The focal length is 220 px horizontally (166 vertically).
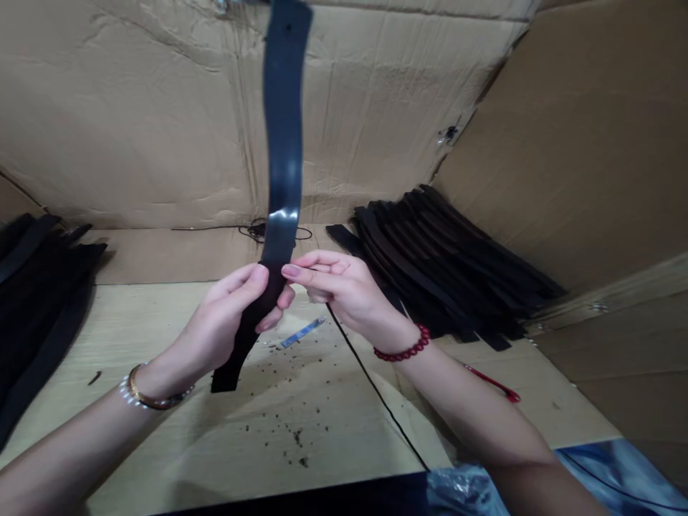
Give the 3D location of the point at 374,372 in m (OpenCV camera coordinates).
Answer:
(0.041, 0.217, 0.333)

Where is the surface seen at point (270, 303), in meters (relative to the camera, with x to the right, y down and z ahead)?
(-0.067, 0.055, 0.196)

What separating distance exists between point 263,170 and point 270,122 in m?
0.352

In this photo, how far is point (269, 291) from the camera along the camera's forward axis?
19.3 cm

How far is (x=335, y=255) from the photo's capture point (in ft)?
0.712

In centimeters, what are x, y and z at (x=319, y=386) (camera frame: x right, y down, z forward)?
(-3.4, 23.1, 30.1)

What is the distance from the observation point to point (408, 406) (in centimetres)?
30.9

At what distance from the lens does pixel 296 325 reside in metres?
0.370

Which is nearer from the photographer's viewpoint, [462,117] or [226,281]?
[226,281]

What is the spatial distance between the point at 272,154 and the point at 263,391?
1.181 feet

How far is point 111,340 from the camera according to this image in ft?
0.905

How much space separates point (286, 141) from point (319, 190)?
38.8 centimetres

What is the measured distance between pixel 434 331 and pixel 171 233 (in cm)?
61.8

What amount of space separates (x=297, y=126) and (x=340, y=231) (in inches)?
17.69

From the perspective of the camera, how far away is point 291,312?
1.304 ft

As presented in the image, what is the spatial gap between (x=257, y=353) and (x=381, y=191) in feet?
1.792

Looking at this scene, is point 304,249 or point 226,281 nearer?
point 226,281

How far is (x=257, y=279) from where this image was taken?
0.554 ft

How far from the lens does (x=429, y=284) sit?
40.4 centimetres

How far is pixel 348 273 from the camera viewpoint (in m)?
0.214
